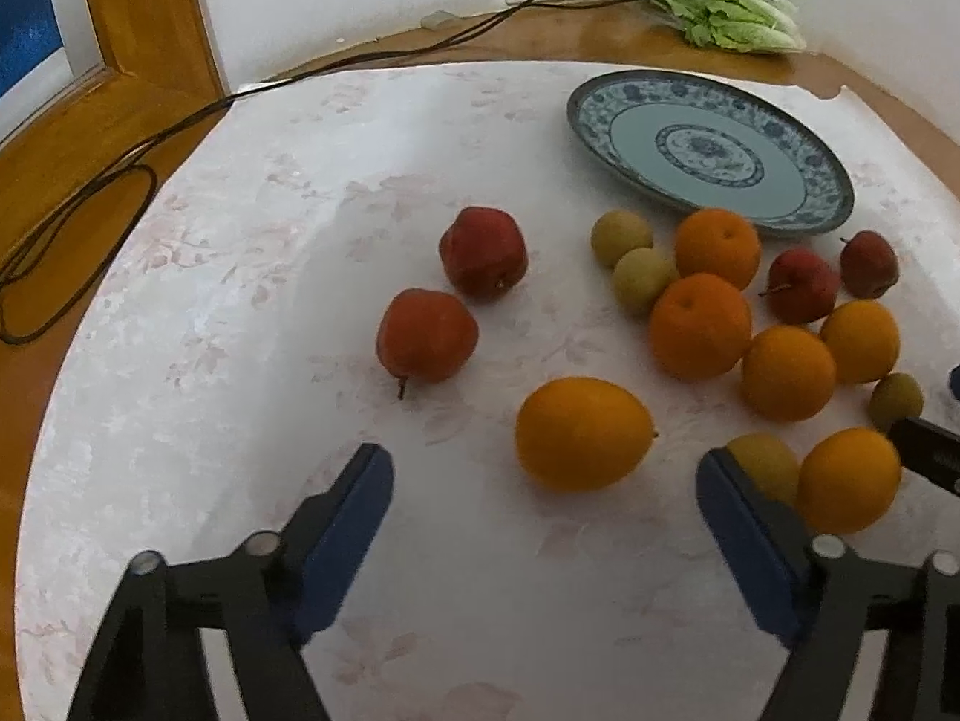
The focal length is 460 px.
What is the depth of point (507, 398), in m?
0.147
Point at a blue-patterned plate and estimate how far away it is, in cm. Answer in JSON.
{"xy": [694, 141], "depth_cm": 24.9}
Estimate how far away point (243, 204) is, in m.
0.204
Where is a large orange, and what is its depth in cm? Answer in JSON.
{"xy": [699, 332], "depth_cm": 13.5}
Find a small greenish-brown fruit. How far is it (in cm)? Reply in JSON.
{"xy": [620, 231], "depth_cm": 17.2}
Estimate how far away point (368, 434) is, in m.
0.136
